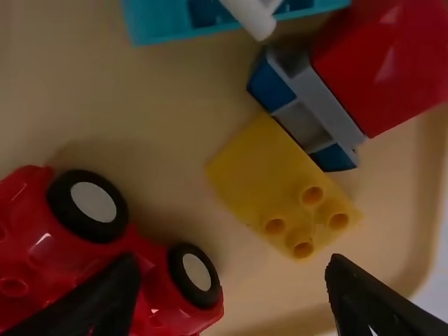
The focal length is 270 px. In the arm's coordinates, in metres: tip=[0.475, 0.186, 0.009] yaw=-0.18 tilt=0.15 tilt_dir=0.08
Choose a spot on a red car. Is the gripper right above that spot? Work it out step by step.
Red car: at (42, 269)
Going straight down, the gripper lands at: (222, 226)
Offset right in the image ≈ -0.055 m
Offset up in the image ≈ 0.014 m (measured parallel to the ground, though from here the point appears below the landing spot)
Image right, in the arm's axes = (cos(yaw), sin(yaw)) = (cos(-0.18), sin(-0.18)) = (0.984, -0.179)
Image up, in the arm's axes = (-sin(yaw), cos(yaw)) = (0.179, 0.984)
Move = offset right × image right + offset up × image up = -0.055 × (0.984, -0.179) + 0.014 × (0.179, 0.984) = (-0.052, 0.024) m
Goal = tip + move = (0.475, 0.186) + (-0.052, 0.024) = (0.423, 0.210) m
Length of the move = √((-0.052)² + 0.024²) = 0.057 m
Lined up (within 0.02 m)? 0.057 ≥ 0.02, so no
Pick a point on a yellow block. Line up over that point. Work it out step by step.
Yellow block: at (269, 185)
Going straight down, the gripper lands at: (222, 226)
Offset right in the image ≈ 0.014 m
Offset up in the image ≈ 0.028 m
Image right, in the arm's axes = (cos(yaw), sin(yaw)) = (cos(-0.18), sin(-0.18)) = (0.984, -0.179)
Image up, in the arm's axes = (-sin(yaw), cos(yaw)) = (0.179, 0.984)
Move = offset right × image right + offset up × image up = 0.014 × (0.984, -0.179) + 0.028 × (0.179, 0.984) = (0.019, 0.025) m
Goal = tip + move = (0.475, 0.186) + (0.019, 0.025) = (0.494, 0.211) m
Length of the move = √(0.019² + 0.025²) = 0.031 m
Already lined up (within 0.02 m)? 0.031 ≥ 0.02, so no
